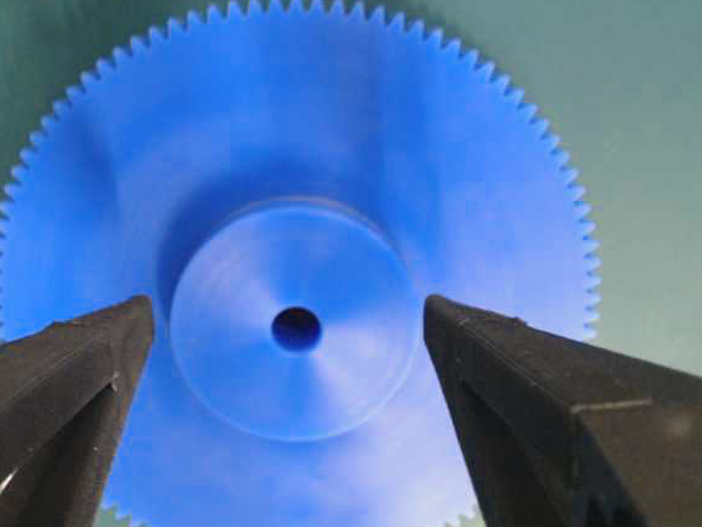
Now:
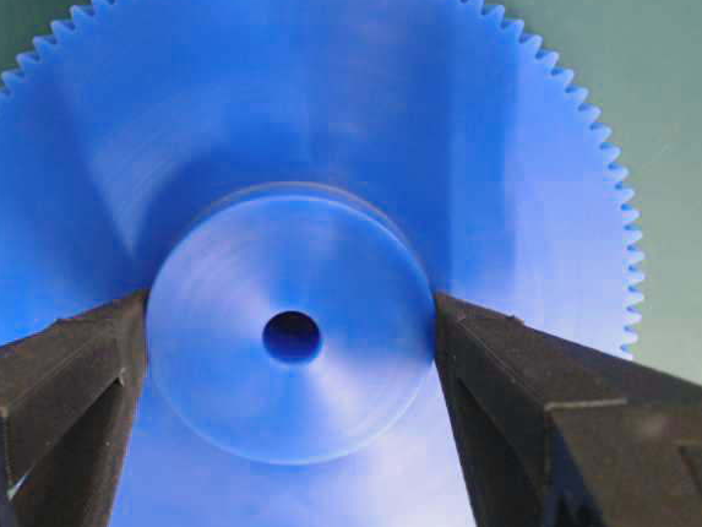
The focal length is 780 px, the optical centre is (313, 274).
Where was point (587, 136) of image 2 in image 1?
[540, 146]
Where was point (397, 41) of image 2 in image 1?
[372, 74]
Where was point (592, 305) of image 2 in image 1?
[554, 292]
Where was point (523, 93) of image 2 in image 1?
[482, 113]
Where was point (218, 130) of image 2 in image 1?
[224, 157]
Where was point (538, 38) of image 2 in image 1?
[491, 64]
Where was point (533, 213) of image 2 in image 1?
[497, 214]
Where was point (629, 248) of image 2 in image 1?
[584, 238]
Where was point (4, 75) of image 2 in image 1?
[43, 119]
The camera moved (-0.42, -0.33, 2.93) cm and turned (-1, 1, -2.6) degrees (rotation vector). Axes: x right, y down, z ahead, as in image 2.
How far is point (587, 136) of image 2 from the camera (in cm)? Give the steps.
Match in image 1: (540, 146)
Lens distortion: small
Corrected for the turn = (540, 146) rotated by (1, -1, 2.6) degrees = (532, 143)
Disparity in x = 532 - 587 = -55 px
Pixels from centre = 532 - 313 = 219 px
Depth = (focal length · move right - pixels from centre · move ahead) / disparity = (780 · (-0.42) - 219 · 2.93) / (-55) = (-327.6 - 641.67) / (-55) = -969.27 / (-55) = 17.6 cm
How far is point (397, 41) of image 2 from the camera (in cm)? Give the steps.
Match in image 1: (372, 74)
Lens distortion: small
Corrected for the turn = (372, 74) rotated by (1, -1, 2.6) degrees = (368, 62)
Disparity in x = 368 - 397 = -29 px
Pixels from centre = 368 - 313 = 55 px
Depth = (focal length · move right - pixels from centre · move ahead) / disparity = (780 · (-0.42) - 55 · 2.93) / (-29) = (-327.6 - 161.15) / (-29) = -488.75 / (-29) = 16.9 cm
